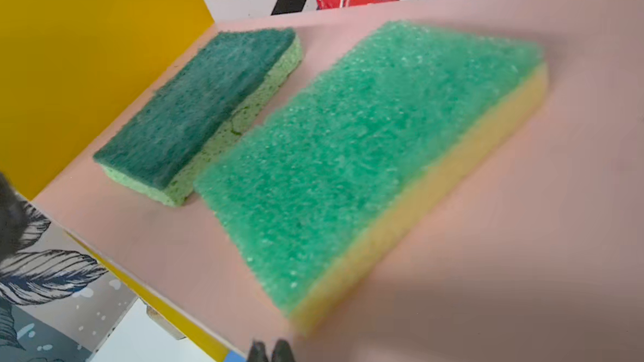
Report the depth value at the green sponge located at [323, 186]. -> around 11.9 centimetres
What is the length of the green sponge located at [323, 186] at its widest or tallest, whichever is longer? -> around 11.5 centimetres
What is the distance between the green sponge located at [323, 186] and the pink board located at [566, 336], measured point to point? -> around 6.8 centimetres
